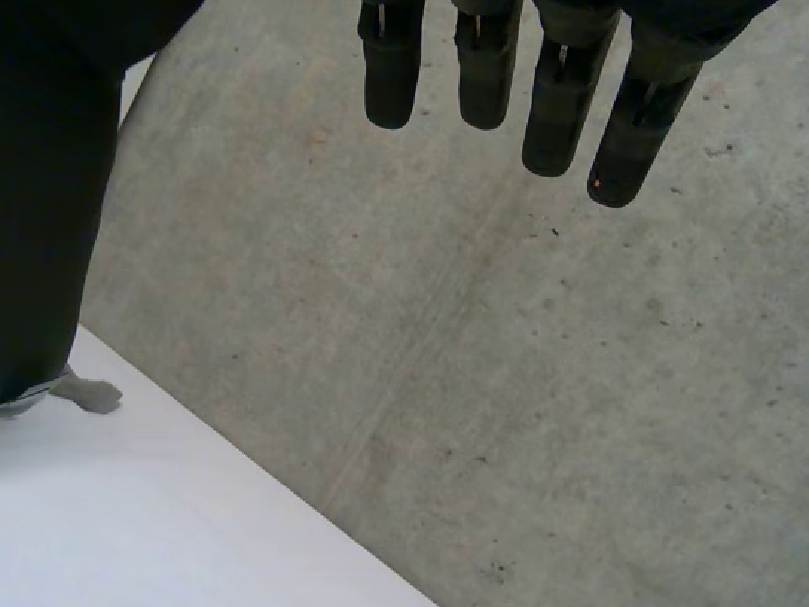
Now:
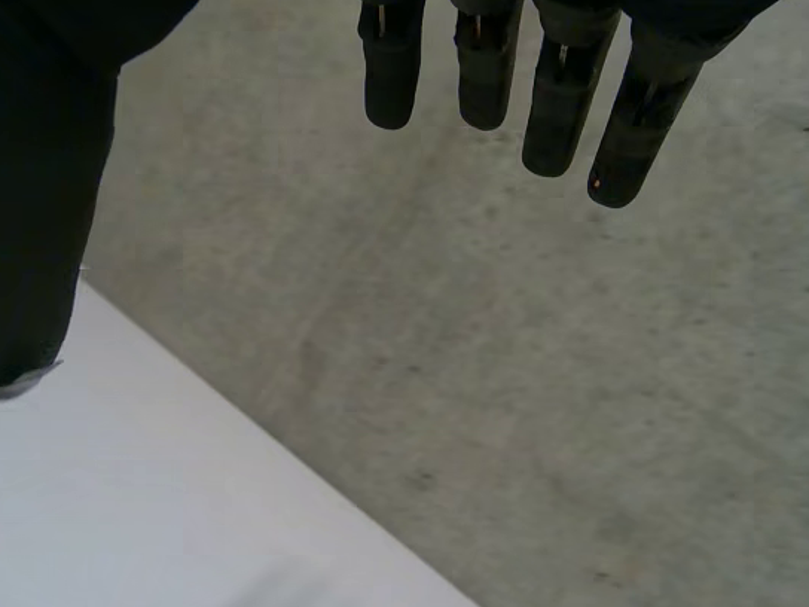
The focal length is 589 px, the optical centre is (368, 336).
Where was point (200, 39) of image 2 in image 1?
[258, 156]
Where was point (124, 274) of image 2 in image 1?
[193, 376]
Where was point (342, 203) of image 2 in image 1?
[401, 300]
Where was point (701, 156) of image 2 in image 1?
[753, 241]
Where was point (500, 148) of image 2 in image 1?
[553, 241]
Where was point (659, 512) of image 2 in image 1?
[751, 602]
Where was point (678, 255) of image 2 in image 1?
[741, 337]
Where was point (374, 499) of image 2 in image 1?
[449, 593]
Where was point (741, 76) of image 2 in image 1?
[784, 163]
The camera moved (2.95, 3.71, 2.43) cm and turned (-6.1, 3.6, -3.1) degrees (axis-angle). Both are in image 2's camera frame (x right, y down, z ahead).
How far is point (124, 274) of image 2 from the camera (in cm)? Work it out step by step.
In image 1: (193, 376)
Lens distortion: small
Corrected for the turn = (193, 376) rotated by (6.1, -3.6, 3.1) degrees = (152, 303)
Disparity in y = 303 - 274 = 29 px
Pixels from centre = 303 - 336 = -33 px
Depth = (focal length · move down - pixels from centre · move ahead) / disparity = (589 · 3.71 - (-33) · 2.43) / 29 = (2185.19 - (-80.19)) / 29 = 2265.38 / 29 = 78.1 cm
